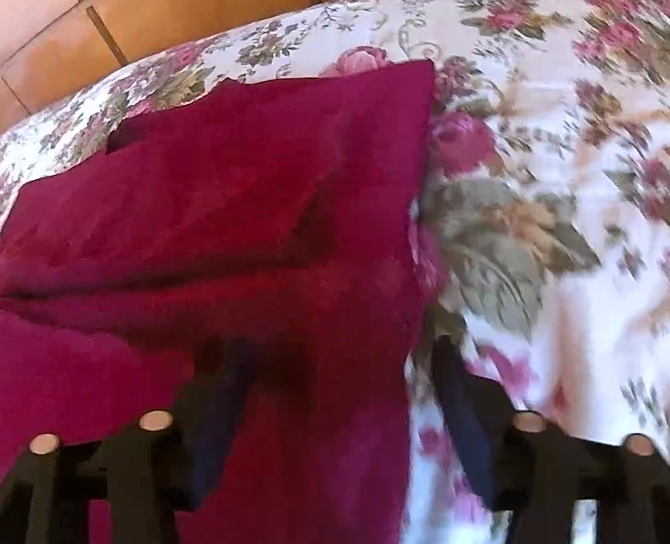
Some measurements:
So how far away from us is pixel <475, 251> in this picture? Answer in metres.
~0.175 metres
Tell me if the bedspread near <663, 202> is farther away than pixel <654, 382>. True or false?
true
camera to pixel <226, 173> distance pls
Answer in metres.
~0.227 metres
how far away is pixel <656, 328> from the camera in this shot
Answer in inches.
~5.1 inches
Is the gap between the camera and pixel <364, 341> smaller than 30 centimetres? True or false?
true
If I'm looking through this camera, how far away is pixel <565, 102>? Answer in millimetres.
~211 millimetres
